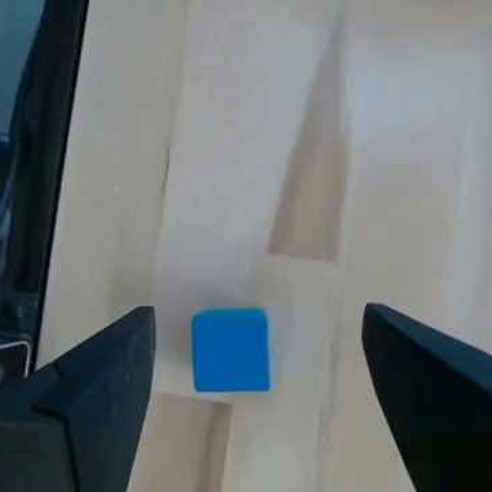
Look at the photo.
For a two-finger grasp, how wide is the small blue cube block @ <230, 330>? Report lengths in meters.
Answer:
Around 0.030 meters, I'd say.
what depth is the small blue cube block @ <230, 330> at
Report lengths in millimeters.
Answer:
That's 175 millimeters.
